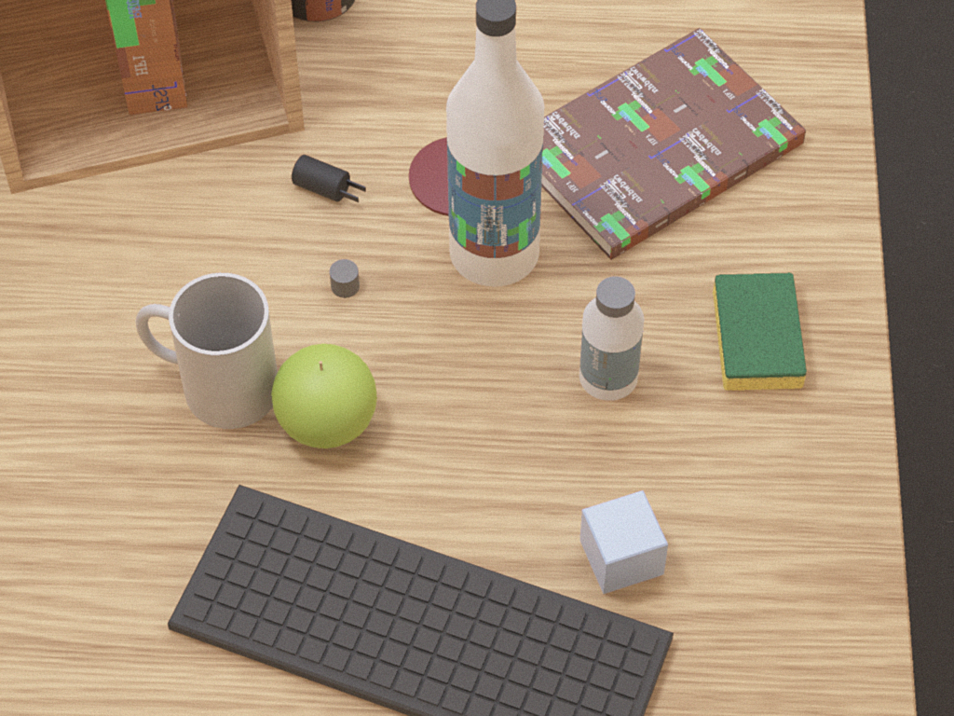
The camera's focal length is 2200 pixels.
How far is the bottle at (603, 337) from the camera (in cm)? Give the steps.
True size ≈ 4.7 cm
Edges: (581, 335), (641, 341)
Apparent size = √((641 - 581)² + (341 - 335)²) = 60 px
Distance from the camera = focal length · true size / apparent size = 2200 · 4.7 / 60 = 172.3 cm
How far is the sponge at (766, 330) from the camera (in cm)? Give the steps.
True size ≈ 6.9 cm
Edges: (717, 336), (800, 326)
Apparent size = √((800 - 717)² + (336 - 326)²) = 84 px
Distance from the camera = focal length · true size / apparent size = 2200 · 6.9 / 84 = 180.7 cm
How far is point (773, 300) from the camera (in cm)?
180.6
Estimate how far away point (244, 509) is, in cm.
170.7
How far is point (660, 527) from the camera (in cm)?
166.1
